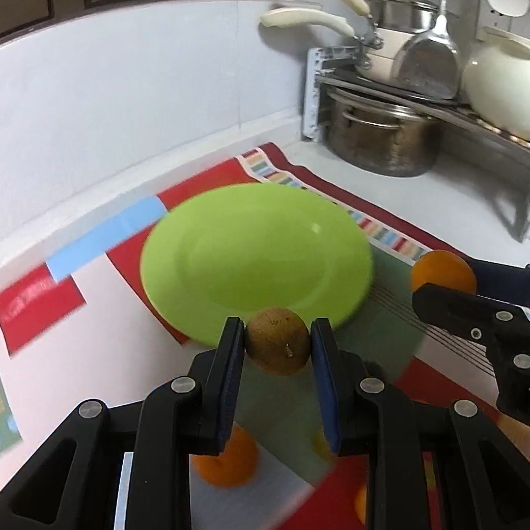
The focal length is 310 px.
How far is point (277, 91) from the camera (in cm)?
44.2
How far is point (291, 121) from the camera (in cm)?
48.3
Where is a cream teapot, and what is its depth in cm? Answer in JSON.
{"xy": [515, 98], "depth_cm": 25.2}
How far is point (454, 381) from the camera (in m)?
0.21
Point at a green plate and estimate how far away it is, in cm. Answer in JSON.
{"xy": [255, 253], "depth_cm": 30.7}
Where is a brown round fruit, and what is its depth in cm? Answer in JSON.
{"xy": [278, 343], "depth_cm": 10.8}
